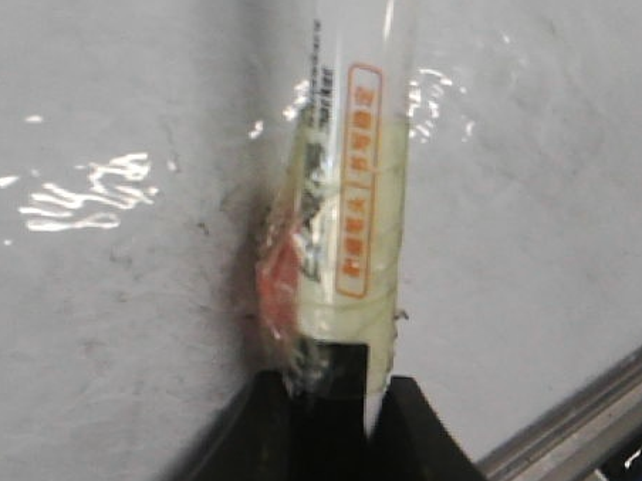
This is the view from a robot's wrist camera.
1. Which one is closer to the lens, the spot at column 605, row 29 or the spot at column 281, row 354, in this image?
the spot at column 281, row 354
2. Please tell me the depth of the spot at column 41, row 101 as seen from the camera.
10.5 cm
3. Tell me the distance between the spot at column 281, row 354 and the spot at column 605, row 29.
13.0 cm
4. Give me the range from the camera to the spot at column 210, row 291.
12.2 cm
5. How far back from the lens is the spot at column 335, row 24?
9.4 cm
